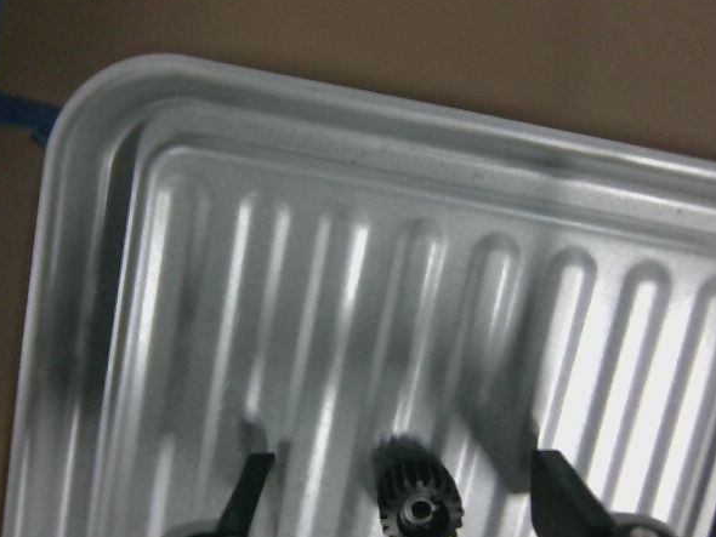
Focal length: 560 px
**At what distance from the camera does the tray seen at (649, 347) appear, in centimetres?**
15.2

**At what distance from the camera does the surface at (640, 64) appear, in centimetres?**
14.3

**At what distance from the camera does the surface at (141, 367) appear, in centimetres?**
14.9

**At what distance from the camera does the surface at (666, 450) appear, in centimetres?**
15.5

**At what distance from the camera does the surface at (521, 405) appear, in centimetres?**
15.3

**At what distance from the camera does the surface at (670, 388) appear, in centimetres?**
15.3

